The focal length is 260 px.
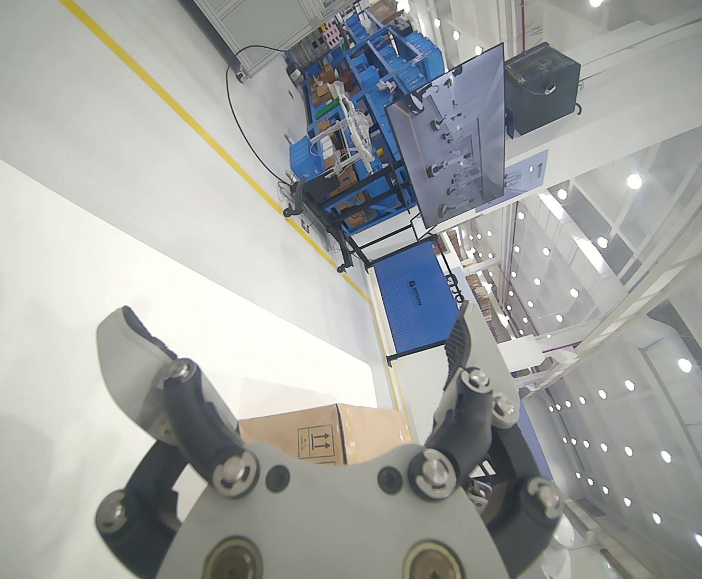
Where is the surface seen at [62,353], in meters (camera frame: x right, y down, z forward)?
(-0.246, 0.054, 0.220)

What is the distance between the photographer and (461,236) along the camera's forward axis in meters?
5.592

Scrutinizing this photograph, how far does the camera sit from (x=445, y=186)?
2366 millimetres

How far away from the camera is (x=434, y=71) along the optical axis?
11.417 ft

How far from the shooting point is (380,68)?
3880mm

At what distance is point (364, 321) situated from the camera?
3117 mm

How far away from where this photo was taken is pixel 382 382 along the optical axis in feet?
9.691

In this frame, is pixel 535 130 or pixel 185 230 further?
pixel 535 130

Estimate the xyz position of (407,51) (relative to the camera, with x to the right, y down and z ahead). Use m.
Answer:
(1.075, -3.608, 3.701)

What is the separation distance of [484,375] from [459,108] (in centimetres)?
234.4

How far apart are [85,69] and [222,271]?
42.05 inches

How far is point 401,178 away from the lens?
249.0 centimetres

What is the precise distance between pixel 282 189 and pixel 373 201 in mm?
947

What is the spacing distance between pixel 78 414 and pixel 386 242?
12.229 ft

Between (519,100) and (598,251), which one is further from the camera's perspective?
(598,251)

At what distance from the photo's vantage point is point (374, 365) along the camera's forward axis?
2.916 m

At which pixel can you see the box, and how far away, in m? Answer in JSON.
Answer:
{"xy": [329, 433], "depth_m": 0.293}

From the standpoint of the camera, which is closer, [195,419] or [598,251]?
[195,419]
